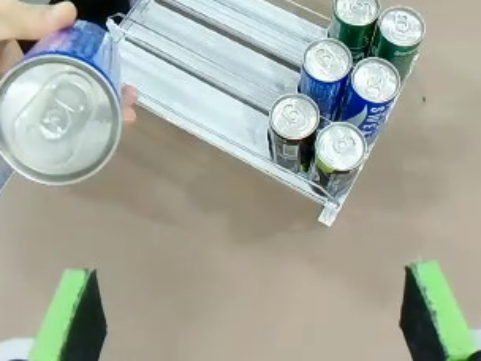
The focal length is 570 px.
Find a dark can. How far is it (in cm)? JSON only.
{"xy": [295, 111], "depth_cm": 58.2}
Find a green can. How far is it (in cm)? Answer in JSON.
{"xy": [355, 7], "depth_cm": 61.2}
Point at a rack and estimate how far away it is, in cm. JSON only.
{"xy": [214, 38], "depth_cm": 75.5}
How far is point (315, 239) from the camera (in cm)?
65.0
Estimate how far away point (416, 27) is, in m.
0.601
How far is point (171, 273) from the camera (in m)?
0.637
